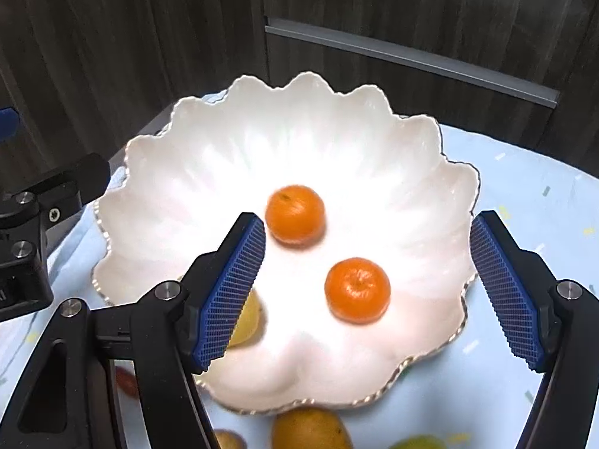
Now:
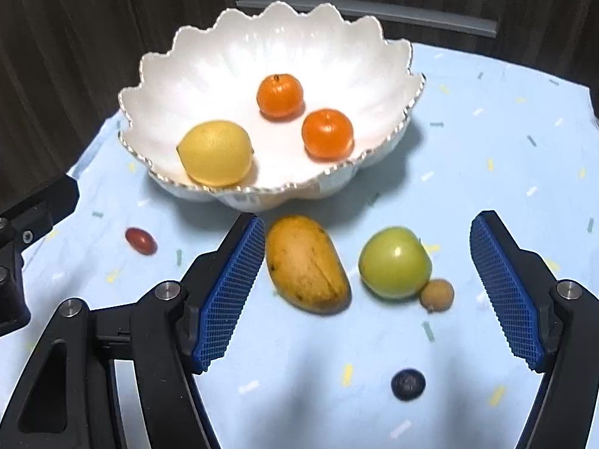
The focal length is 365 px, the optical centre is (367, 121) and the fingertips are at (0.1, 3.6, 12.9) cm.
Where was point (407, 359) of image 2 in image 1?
out of view
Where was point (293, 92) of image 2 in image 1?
[314, 214]
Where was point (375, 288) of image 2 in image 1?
out of view
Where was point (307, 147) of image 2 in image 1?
[330, 305]
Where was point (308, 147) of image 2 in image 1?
[331, 305]
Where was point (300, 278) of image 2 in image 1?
out of view
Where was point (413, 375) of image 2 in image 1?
out of view
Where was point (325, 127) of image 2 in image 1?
[357, 291]
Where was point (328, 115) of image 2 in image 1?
[362, 275]
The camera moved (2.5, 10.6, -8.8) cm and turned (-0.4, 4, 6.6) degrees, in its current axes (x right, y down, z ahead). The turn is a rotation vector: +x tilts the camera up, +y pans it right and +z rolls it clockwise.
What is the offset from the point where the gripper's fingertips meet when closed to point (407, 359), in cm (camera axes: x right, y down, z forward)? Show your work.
Match in image 1: out of view, so can't triangulate
Depth by eye ≈ 19.5 cm
Right of the camera ≈ 2.6 cm
Down from the camera ≈ 15.2 cm
Offset = (right, down, depth) − fingertips = (2.6, 15.2, 19.5) − (0.1, 3.6, 12.9) = (2.5, 11.6, 6.6) cm
Is that point where the fingertips would close? no
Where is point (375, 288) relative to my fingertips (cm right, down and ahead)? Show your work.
Match in image 1: out of view, so can't triangulate
Depth by eye ≈ 21.7 cm
Right of the camera ≈ 0.5 cm
Down from the camera ≈ 10.8 cm
Offset = (right, down, depth) − fingertips = (0.5, 10.8, 21.7) − (0.1, 3.6, 12.9) = (0.4, 7.2, 8.8) cm
Is that point where the fingertips would close? no
